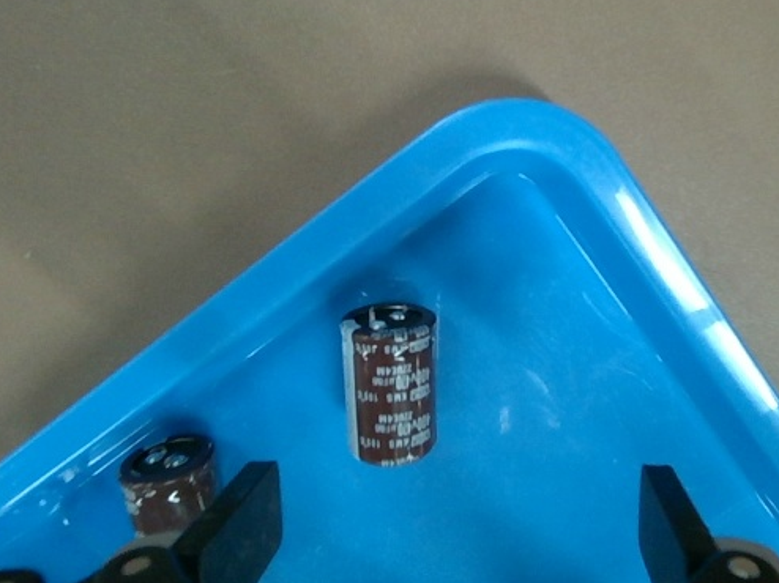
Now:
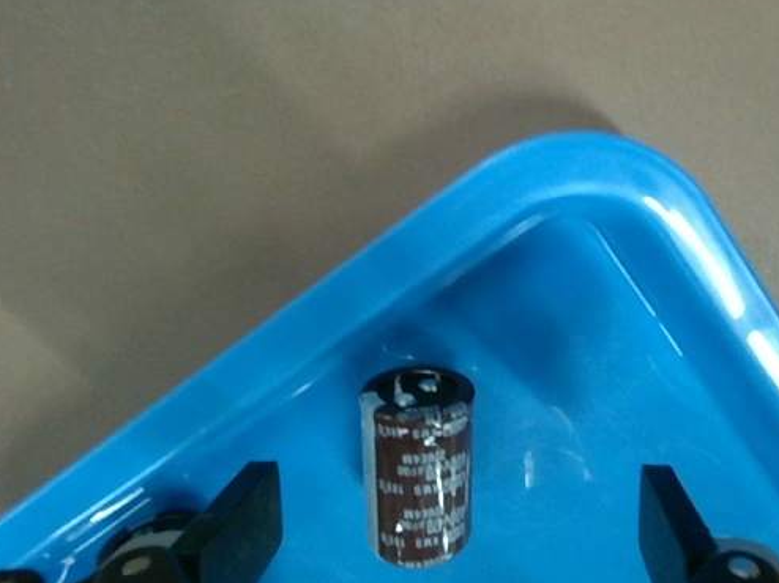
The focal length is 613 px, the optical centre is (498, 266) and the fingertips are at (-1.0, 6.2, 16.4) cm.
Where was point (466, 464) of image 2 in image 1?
[429, 378]
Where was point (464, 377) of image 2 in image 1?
[427, 309]
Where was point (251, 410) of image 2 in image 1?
[243, 341]
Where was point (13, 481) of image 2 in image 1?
[35, 413]
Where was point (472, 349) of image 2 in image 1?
[434, 287]
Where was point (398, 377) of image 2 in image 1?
[372, 309]
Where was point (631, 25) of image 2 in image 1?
[558, 14]
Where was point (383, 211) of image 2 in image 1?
[356, 170]
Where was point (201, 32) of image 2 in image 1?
[202, 22]
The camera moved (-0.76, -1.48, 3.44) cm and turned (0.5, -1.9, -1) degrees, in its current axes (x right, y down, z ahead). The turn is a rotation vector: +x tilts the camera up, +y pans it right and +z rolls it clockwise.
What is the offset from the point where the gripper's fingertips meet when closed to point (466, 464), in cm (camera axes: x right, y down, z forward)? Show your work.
In image 1: (429, 378)
Lens distortion: small
Corrected for the turn = (429, 378) rotated by (-0.5, 1.9, 1) degrees = (447, 382)
Shift in y = 382 − 464 = -82 px
Pixels from centre = 382 − 266 = 116 px
Depth = (focal length × move down − pixels from centre × move ahead) ÷ shift = (613 × (-1.48) − 116 × 3.44) ÷ (-82) = (-907.24 − 399.04) ÷ (-82) = -1306.28 ÷ (-82) = 15.9 cm
Right of the camera = (x − centre x) × depth ÷ focal length = (466 − 498) × 15.9 ÷ 613 = -0.8 cm
Down from the camera = (y − centre y) × depth ÷ focal length = (464 − 266) × 15.9 ÷ 613 = 5.1 cm
Offset = (right, down, depth) − fingertips = (-0.8, 5.1, 15.9) − (-1.0, 6.2, 16.4) = (0.2, -1.1, -0.5) cm
Between the fingers? maybe
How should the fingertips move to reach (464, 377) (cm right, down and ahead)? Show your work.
In image 1: (427, 309)
Lens distortion: small
Corrected for the turn = (427, 309) rotated by (-0.5, 1.9, 1) degrees = (447, 313)
Shift in y = 313 − 377 = -64 px
Pixels from centre = 313 − 266 = 47 px
Depth = (focal length × move down − pixels from centre × move ahead) ÷ shift = (613 × (-1.48) − 47 × 3.44) ÷ (-64) = (-907.24 − 161.68) ÷ (-64) = -1068.92 ÷ (-64) = 16.7 cm
Right of the camera = (x − centre x) × depth ÷ focal length = (464 − 498) × 16.7 ÷ 613 = -0.9 cm
Down from the camera = (y − centre y) × depth ÷ focal length = (377 − 266) × 16.7 ÷ 613 = 3.0 cm
Offset = (right, down, depth) − fingertips = (-0.9, 3.0, 16.7) − (-1.0, 6.2, 16.4) = (0.1, -3.2, 0.3) cm
Between the fingers? no
